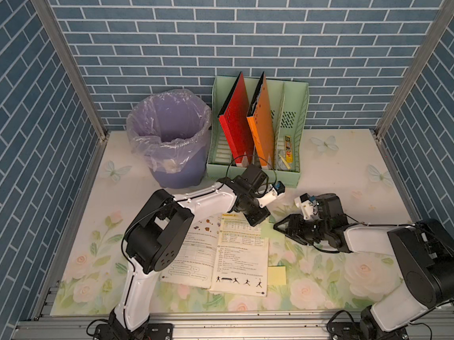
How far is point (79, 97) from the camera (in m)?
1.091
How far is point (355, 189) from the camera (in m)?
1.050
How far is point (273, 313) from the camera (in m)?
0.821
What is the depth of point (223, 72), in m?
1.047
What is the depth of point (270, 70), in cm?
104.0
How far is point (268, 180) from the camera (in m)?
0.827
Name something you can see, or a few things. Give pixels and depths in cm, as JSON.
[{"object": "orange folder", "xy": [259, 115], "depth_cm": 87.9}, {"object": "red folder", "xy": [236, 119], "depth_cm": 87.3}, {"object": "purple trash bin", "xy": [169, 131], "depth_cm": 104.0}, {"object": "pens in organizer", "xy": [288, 158], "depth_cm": 112.9}]
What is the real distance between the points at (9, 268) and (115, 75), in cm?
67.7
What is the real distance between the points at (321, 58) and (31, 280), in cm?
112.5
